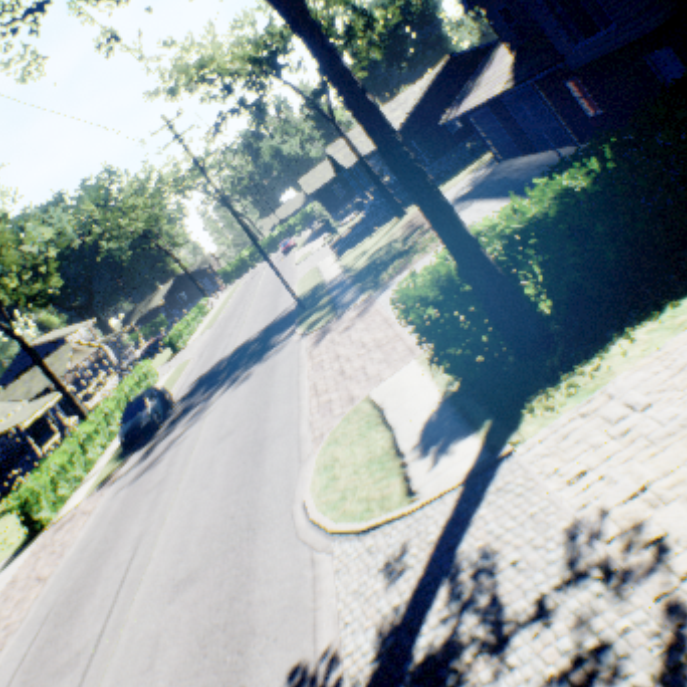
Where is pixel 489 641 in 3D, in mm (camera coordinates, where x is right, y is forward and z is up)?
(1386, 7235, -2837)

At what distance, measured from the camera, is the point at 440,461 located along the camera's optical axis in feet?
35.5

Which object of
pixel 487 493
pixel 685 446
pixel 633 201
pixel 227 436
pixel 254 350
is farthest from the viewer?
pixel 254 350

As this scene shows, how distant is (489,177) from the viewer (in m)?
32.0

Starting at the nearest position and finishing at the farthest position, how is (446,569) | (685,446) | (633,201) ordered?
(685,446) < (446,569) < (633,201)

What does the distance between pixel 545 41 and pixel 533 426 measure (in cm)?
1569

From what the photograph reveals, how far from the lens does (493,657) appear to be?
704cm

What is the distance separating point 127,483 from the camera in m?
24.3

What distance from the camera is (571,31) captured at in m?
18.6

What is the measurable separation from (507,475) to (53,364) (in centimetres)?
5815

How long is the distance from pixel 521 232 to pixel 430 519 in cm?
528

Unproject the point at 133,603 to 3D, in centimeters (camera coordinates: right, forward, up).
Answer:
(-439, 1411, -519)

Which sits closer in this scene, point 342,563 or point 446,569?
point 446,569

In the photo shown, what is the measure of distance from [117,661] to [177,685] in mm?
2596

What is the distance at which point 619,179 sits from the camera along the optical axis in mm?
11777

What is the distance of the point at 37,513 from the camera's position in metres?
26.4

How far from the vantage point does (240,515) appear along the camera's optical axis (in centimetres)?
1451

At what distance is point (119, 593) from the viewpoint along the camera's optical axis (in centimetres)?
1511

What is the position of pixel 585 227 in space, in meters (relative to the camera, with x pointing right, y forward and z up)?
(4.37, 12.03, 2.20)

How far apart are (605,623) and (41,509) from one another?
1034 inches

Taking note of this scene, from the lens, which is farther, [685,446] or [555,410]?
[555,410]

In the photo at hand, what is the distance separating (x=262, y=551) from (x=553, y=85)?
19425 millimetres

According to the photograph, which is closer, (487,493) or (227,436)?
(487,493)
